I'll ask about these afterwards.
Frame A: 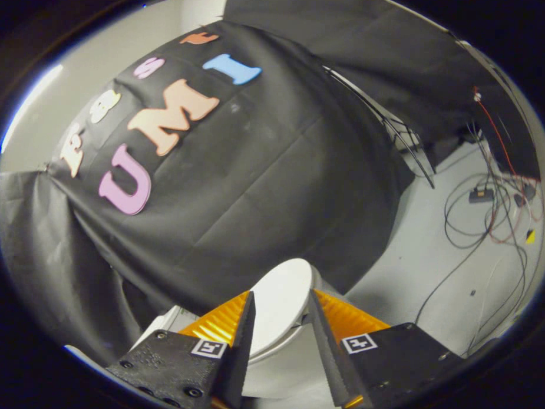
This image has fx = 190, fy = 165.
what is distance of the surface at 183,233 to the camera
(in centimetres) 69.7
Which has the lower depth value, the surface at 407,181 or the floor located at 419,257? floor located at 419,257
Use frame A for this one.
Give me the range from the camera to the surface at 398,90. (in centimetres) 65.0
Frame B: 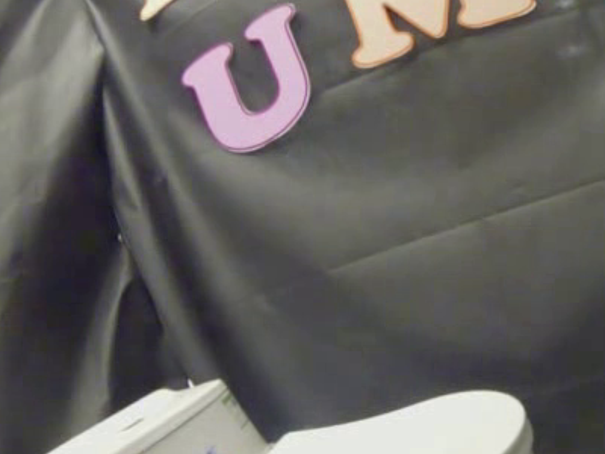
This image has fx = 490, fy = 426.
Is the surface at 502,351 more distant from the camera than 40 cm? Yes.
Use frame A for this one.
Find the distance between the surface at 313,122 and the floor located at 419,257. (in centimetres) 74.6
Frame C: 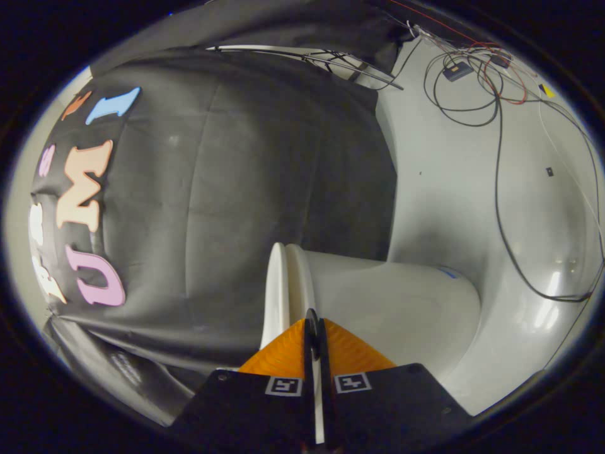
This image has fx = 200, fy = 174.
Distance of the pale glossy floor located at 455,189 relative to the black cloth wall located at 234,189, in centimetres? 50.1
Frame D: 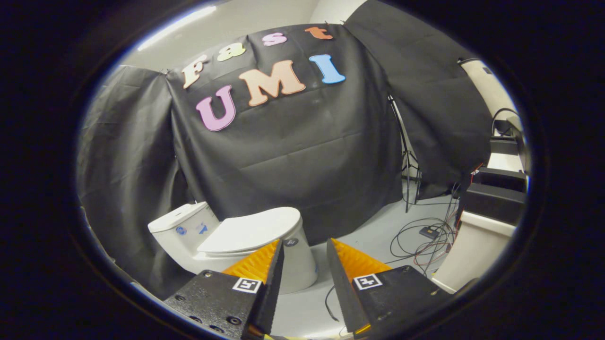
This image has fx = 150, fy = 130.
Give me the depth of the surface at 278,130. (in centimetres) 82.0
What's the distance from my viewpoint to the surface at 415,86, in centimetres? 68.2
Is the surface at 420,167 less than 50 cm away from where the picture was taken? No.
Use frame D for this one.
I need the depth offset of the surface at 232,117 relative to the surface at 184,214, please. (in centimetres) 37.7
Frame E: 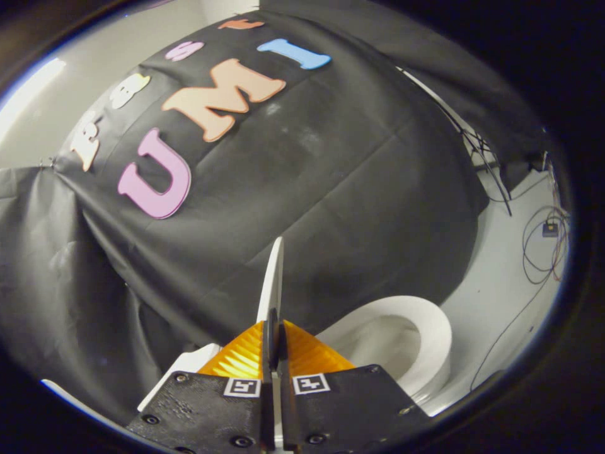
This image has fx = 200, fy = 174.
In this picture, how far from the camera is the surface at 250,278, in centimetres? 58.3
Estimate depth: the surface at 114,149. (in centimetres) 52.1
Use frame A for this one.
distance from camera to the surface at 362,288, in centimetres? 64.4
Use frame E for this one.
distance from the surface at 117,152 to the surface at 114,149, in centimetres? 3.9
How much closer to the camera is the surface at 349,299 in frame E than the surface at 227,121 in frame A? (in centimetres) 10.3
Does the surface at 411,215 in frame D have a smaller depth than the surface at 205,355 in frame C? No.
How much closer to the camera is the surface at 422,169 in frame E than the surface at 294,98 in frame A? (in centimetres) 13.1
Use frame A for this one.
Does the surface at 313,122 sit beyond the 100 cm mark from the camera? No.
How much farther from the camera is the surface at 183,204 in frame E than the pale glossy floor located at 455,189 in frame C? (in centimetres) 22.9
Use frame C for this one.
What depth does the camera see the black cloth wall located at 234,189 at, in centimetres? 46.1
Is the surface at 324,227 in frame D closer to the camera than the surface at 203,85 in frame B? Yes.
